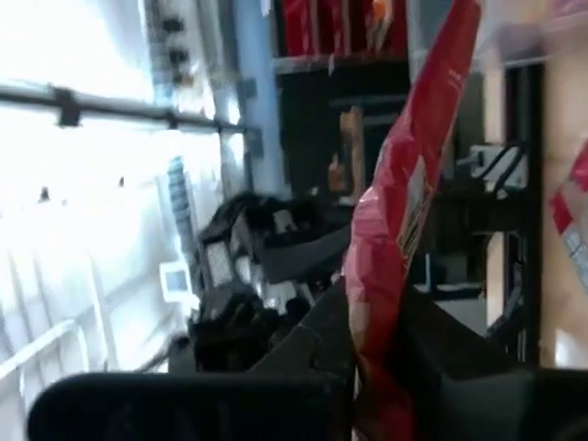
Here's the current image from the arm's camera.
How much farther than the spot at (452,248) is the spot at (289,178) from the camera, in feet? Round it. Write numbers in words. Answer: Thirteen feet
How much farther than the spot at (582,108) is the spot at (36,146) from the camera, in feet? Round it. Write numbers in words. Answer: Eight feet
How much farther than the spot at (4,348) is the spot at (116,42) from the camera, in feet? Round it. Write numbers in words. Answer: Four feet
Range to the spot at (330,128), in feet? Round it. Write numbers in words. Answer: Fourteen feet
